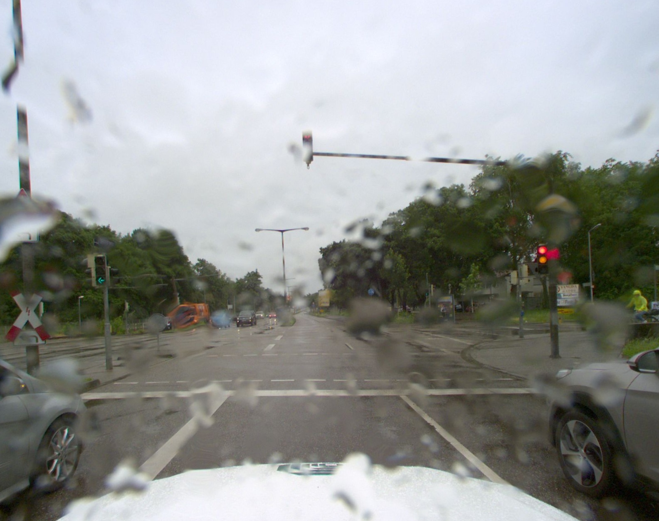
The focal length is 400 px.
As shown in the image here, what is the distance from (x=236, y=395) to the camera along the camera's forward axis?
702 cm

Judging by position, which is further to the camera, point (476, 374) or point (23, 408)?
point (476, 374)

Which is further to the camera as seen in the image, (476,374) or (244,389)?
(476,374)

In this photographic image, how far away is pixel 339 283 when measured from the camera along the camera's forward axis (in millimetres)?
62528

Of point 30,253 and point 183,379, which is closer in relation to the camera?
point 183,379

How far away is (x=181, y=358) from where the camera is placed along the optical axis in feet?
42.4

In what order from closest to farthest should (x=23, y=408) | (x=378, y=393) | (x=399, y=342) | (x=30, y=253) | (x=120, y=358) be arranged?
(x=23, y=408)
(x=378, y=393)
(x=120, y=358)
(x=399, y=342)
(x=30, y=253)

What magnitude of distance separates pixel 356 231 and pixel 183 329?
22.8m

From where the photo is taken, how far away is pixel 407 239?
1790 inches

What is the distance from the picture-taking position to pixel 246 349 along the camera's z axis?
15.6 metres

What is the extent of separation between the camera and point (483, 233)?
4584 centimetres

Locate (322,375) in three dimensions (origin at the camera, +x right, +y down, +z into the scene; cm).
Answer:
(-18, 269, 933)

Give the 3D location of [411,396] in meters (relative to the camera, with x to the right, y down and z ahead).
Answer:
(1.42, 2.35, 6.93)

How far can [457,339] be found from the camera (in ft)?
60.8

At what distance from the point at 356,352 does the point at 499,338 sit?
8.10 meters

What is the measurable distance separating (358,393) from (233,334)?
20.0m

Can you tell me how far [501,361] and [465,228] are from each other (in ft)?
111

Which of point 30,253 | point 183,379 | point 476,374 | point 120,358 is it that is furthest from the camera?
point 30,253

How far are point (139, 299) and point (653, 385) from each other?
77321mm

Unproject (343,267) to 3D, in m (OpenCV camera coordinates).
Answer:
(1.61, 0.99, 50.10)

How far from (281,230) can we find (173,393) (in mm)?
35714

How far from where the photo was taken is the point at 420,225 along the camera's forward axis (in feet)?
159

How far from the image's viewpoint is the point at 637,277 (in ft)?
116
